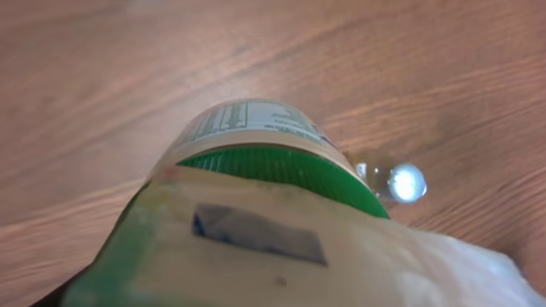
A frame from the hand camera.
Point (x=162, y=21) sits 38.4 centimeters from the camera.
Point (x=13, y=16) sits 34.6 centimeters from the camera.
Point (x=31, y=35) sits 34.9 centimeters from the camera.
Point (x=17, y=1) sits 34.8 centimeters from the camera.
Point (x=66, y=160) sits 34.7 centimeters from the camera.
